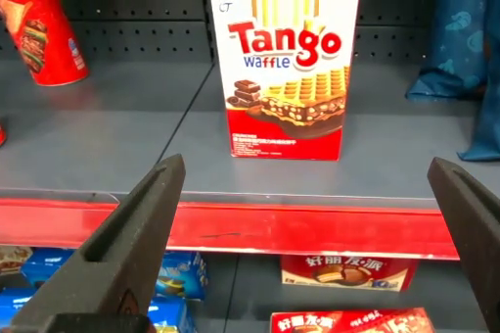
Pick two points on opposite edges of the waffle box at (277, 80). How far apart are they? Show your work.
Real size ≈ 10.5 cm
Endpoints: (222, 80), (348, 80)
Size in pixels = 348 - 222 = 126 px
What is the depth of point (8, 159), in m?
0.302
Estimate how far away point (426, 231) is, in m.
0.260
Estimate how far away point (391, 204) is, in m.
0.263
